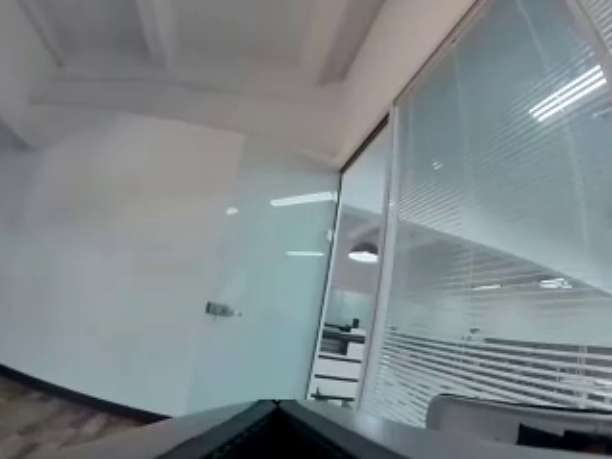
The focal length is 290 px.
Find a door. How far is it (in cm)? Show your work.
Pixel: (265, 290)
Endpoints: (216, 276), (321, 298)
Apparent span = sqrt((321 - 216)**2 + (298 - 276)**2) = 107 px
Actual span ~ 80.9 cm
Distance from the camera = focal length * actual span / apparent span = 290 * 80.9 / 107 = 219.3 cm
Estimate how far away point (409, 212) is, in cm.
122.9
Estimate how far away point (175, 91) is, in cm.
248.4
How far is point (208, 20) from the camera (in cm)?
214.5
